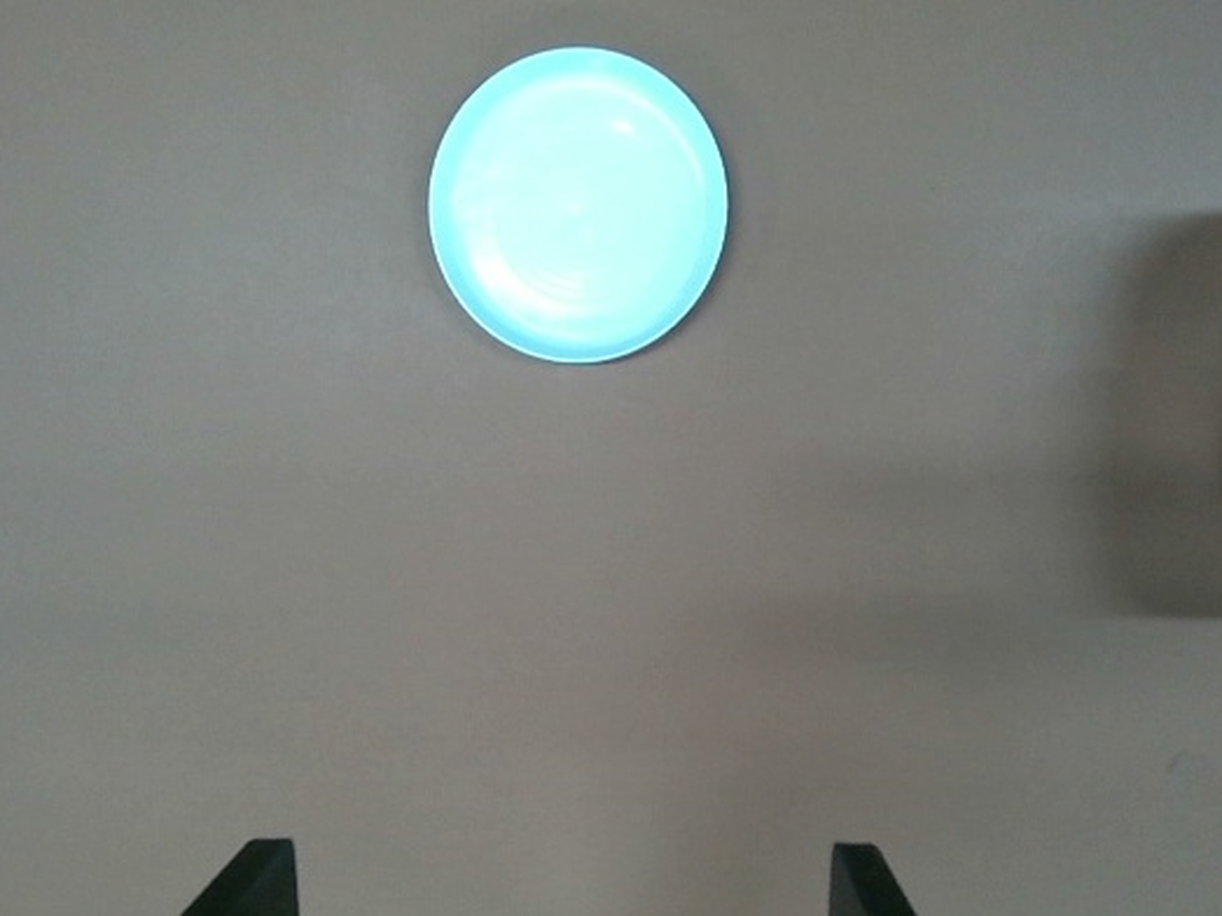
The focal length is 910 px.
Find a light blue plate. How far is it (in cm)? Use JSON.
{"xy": [578, 178], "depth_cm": 56.2}
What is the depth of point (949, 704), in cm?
62.4
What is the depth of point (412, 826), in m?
0.668
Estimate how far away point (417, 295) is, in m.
0.589
